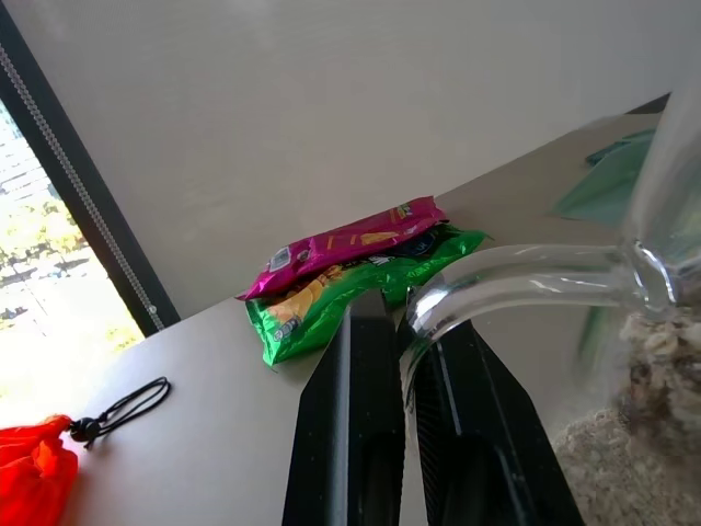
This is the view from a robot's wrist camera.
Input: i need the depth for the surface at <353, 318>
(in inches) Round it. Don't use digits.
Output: Three inches
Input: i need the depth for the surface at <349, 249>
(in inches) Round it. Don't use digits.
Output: Fourteen inches
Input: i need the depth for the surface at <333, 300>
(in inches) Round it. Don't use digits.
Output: Thirteen inches
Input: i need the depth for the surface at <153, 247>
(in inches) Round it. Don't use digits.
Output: Twenty-two inches
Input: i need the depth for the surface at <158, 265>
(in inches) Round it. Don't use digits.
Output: Twenty-two inches
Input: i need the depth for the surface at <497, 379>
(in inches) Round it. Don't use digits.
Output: Three inches
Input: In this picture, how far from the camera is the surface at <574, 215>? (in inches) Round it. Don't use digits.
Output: Fifteen inches
